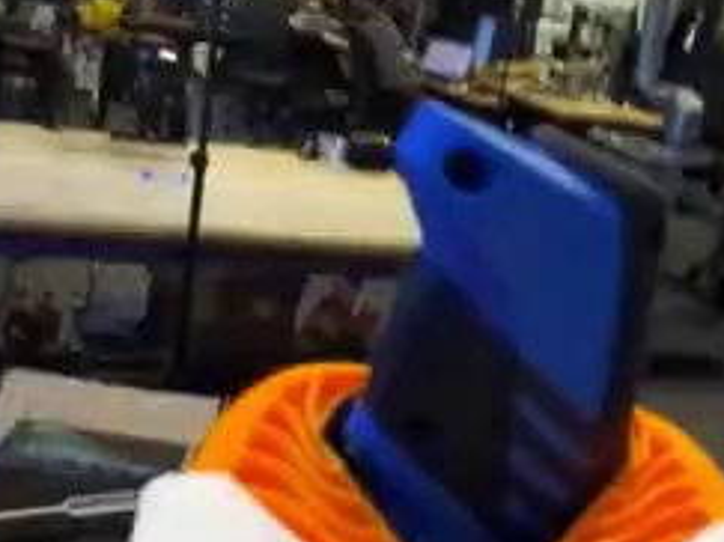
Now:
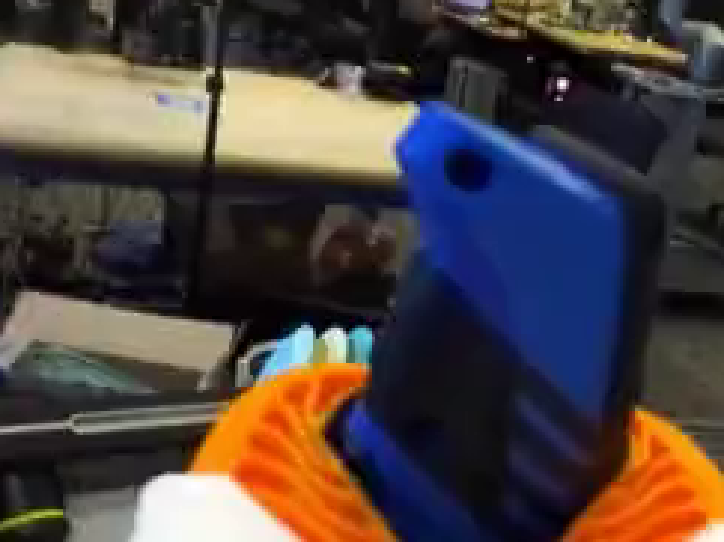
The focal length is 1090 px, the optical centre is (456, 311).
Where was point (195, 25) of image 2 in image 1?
[178, 100]
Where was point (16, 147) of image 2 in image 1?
[3, 225]
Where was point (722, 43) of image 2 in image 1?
[697, 106]
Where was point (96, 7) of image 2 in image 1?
[82, 84]
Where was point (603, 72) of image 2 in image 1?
[582, 138]
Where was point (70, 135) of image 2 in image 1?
[55, 212]
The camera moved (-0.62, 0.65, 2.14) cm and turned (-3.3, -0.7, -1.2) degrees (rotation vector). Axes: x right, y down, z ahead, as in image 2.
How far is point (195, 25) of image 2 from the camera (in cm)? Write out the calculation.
In image 1: (178, 100)
Lens distortion: small
Corrected for the turn = (178, 100) rotated by (3.3, 0.7, 1.2) degrees = (194, 29)
Parallax in y = 29 - 25 = 4 px, too small to triangulate
Estimated depth ~ 329.3 cm
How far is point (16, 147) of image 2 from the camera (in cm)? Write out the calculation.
In image 1: (3, 225)
Lens distortion: small
Corrected for the turn = (3, 225) rotated by (3.3, 0.7, 1.2) degrees = (18, 153)
Parallax in y = 153 - 147 = 6 px, too small to triangulate
Estimated depth ~ 194.3 cm
